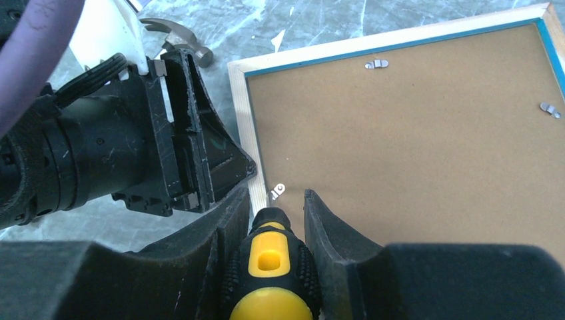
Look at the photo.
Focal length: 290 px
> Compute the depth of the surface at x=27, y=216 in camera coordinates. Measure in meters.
The camera is 0.129m from the surface at x=27, y=216.
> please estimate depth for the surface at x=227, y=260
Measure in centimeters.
The depth is 8.9cm.
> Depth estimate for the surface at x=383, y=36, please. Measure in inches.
The depth is 11.4in.
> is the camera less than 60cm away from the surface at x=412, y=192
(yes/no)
yes
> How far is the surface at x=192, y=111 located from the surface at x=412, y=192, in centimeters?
It comes to 20.7cm.
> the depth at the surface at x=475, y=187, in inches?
Approximately 10.6in.
